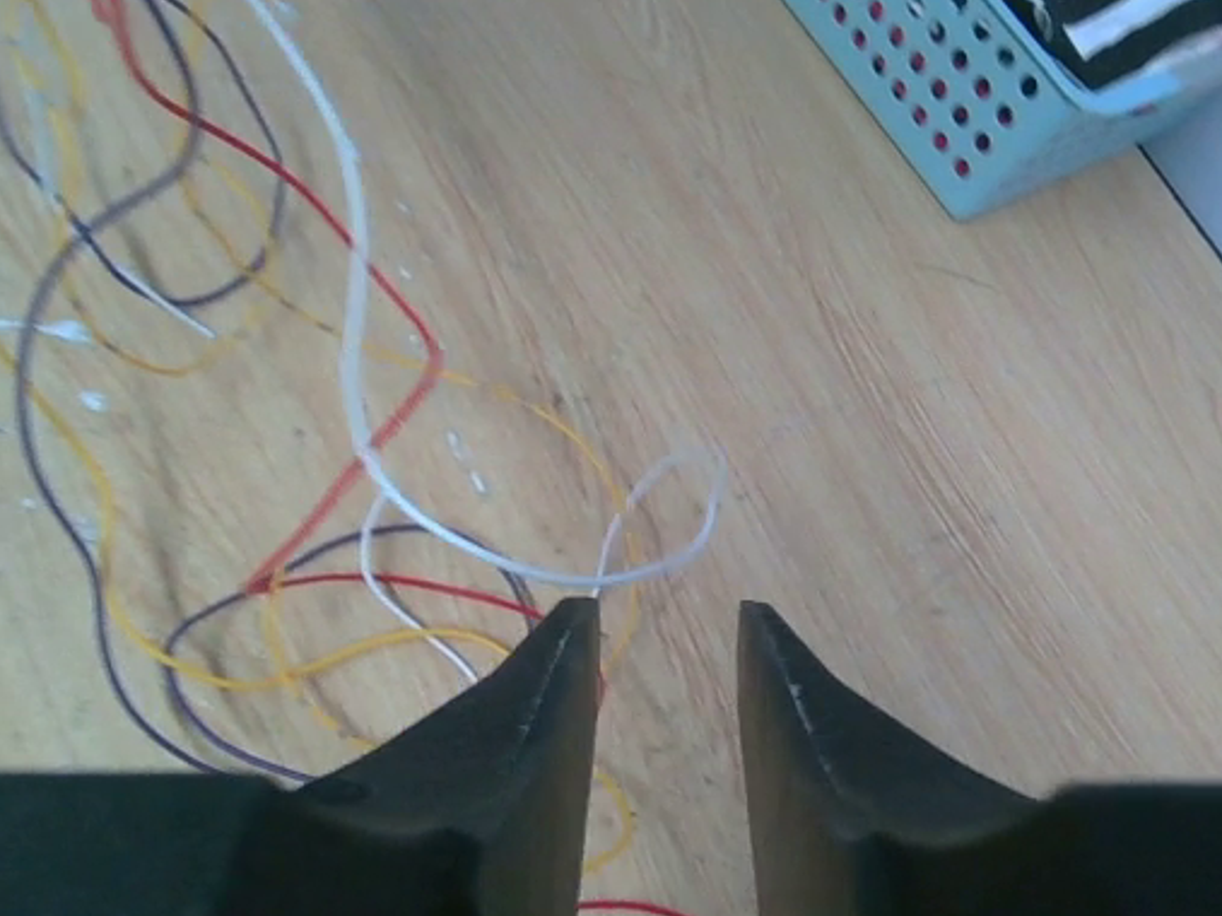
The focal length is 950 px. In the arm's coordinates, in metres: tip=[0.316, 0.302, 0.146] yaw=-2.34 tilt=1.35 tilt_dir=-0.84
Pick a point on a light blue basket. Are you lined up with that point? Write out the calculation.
Light blue basket: pixel (974, 104)
Going straight down, the gripper lands at: (532, 782)
Offset right in the image ≈ 0.153 m
Offset up in the image ≈ 0.266 m
Image right, in the arm's axes = (cos(yaw), sin(yaw)) = (cos(-2.34), sin(-2.34)) = (-0.696, -0.718)
Image up, in the arm's axes = (-sin(yaw), cos(yaw)) = (0.718, -0.696)
Move = offset right × image right + offset up × image up = 0.153 × (-0.696, -0.718) + 0.266 × (0.718, -0.696) = (0.085, -0.295) m
Target = tip + move = (0.316, 0.302) + (0.085, -0.295) = (0.401, 0.007) m
Length of the move = √(0.085² + (-0.295)²) = 0.307 m
Lined up (within 0.02 m)? 0.307 ≥ 0.02, so no
